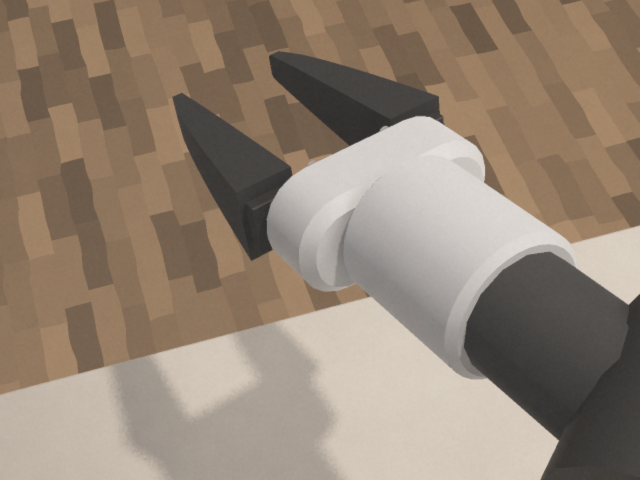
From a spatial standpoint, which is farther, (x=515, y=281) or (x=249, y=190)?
(x=249, y=190)

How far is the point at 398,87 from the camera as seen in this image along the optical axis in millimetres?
447

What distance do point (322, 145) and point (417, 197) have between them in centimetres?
124.3

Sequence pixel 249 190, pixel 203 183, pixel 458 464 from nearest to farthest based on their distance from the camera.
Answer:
pixel 249 190, pixel 458 464, pixel 203 183

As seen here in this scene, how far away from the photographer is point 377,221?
1.215 feet

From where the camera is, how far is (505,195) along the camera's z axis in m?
1.541

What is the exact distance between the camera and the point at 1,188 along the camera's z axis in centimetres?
155.7

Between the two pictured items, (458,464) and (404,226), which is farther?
(458,464)

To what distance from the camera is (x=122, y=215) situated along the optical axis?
1.525 metres

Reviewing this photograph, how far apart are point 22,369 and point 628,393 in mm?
1189

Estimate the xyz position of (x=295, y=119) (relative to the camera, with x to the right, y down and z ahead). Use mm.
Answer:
(-37, -184, 1633)

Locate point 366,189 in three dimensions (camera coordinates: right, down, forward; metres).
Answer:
(0.017, -0.018, 0.386)

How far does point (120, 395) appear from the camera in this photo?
1.933 feet

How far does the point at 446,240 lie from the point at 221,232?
3.839 ft

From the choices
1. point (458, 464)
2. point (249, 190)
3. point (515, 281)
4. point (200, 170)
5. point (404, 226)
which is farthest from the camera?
point (458, 464)

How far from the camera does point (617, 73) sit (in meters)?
1.687

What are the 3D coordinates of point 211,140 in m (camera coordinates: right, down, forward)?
(-0.044, -0.041, 0.438)

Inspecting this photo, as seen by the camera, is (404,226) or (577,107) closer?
(404,226)

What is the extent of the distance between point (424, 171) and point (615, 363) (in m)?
0.104

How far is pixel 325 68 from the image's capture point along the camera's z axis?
18.70 inches

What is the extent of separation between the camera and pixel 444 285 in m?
0.343

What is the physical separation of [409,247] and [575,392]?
0.077 metres

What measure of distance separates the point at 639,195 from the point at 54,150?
86.2cm
